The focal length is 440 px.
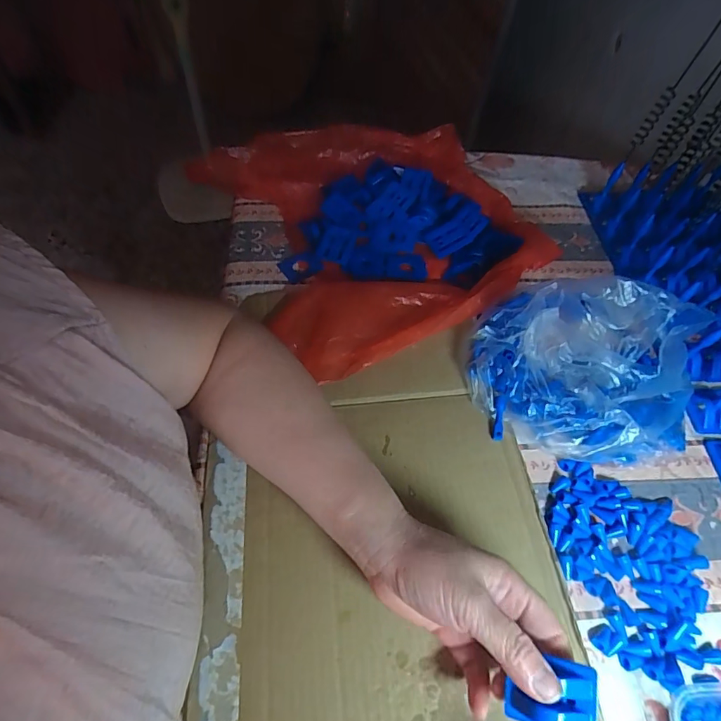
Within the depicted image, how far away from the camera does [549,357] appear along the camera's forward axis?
367 millimetres

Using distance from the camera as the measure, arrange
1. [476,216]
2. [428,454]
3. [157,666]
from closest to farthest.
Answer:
[157,666] → [428,454] → [476,216]

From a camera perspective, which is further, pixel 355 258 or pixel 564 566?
pixel 355 258

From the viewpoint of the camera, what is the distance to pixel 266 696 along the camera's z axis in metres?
0.27

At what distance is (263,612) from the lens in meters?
0.30

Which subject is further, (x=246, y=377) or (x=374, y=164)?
(x=374, y=164)

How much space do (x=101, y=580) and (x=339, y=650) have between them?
15.8cm

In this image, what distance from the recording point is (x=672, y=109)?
48.4 centimetres

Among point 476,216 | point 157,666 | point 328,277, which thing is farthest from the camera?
point 476,216

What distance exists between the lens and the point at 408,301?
17.33 inches

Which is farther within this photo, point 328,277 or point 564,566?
point 328,277

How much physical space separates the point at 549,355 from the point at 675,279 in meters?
0.25

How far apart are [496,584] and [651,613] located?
14.2cm

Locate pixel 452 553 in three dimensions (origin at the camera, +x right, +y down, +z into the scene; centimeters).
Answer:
(5.2, 10.9, 25.1)

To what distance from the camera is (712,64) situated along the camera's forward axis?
0.44 metres

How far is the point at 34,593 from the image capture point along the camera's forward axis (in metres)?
0.18

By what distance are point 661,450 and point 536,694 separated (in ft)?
0.80

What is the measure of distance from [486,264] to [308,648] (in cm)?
38.6

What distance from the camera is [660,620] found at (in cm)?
30.3

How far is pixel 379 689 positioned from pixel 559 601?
136mm

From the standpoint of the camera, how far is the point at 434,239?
1.638ft

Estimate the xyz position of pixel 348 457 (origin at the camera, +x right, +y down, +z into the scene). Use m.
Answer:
(-0.008, 0.064, 0.290)

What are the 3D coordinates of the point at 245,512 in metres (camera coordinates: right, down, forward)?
(-0.086, 0.114, 0.331)
